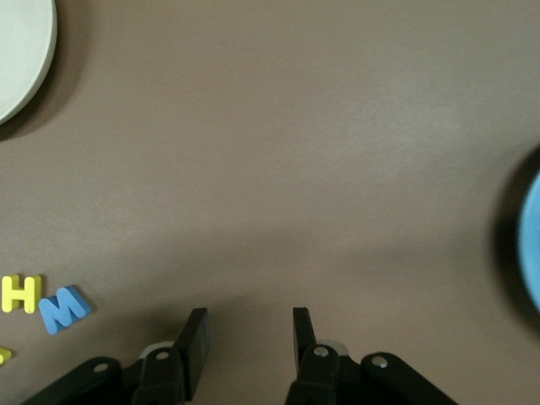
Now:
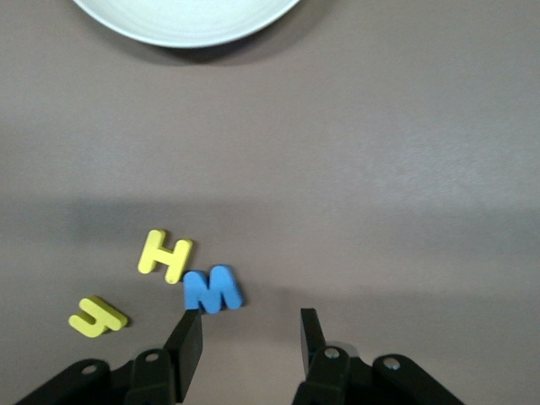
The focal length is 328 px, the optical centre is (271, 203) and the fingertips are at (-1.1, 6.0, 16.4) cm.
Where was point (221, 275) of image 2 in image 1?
[65, 294]
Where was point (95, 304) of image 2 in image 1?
out of view
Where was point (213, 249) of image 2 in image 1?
[59, 277]
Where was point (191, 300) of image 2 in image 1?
[49, 321]
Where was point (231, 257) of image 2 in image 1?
[73, 279]
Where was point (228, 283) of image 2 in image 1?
[72, 298]
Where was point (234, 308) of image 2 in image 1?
[82, 316]
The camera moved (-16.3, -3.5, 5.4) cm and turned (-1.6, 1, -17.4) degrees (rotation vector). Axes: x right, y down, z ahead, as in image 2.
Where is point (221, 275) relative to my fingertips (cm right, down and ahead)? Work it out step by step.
Same point in image 1: (65, 294)
Lens distortion: small
Without the rotation = (65, 294) rotated by (1.6, -1, 17.4) degrees = (41, 218)
Disparity in x = 41 - 221 = -180 px
Pixels from centre = 41 - 271 = -230 px
Depth = (focal length · move right - pixels from centre · move ahead) / disparity = (328 · (-16.3) - (-230) · 5.4) / (-180) = (-5346.4 - (-1242)) / (-180) = -4104.4 / (-180) = 22.8 cm
Right of the camera = (x - centre x) · depth / focal length = (221 - 271) · 22.8 / 328 = -3.5 cm
Down from the camera = (y - centre y) · depth / focal length = (275 - 203) · 22.8 / 328 = 5.0 cm
Offset = (right, down, depth) - fingertips = (-3.5, 5.0, 22.8) - (-1.1, 6.0, 16.4) = (-2.4, -1.0, 6.4) cm
Would closing now pinch that exact spot? no
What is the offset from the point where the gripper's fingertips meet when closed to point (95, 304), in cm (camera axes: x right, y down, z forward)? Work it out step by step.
Same point in image 1: out of view, so can't triangulate
Estimated depth ≈ 22.7 cm
Right of the camera = (x - centre x) · depth / focal length = (95 - 271) · 22.7 / 328 = -12.2 cm
Down from the camera = (y - centre y) · depth / focal length = (304 - 203) · 22.7 / 328 = 7.0 cm
Offset = (right, down, depth) - fingertips = (-12.2, 7.0, 22.7) - (-1.1, 6.0, 16.4) = (-11.1, 1.0, 6.3) cm
Would closing now pinch that exact spot? no
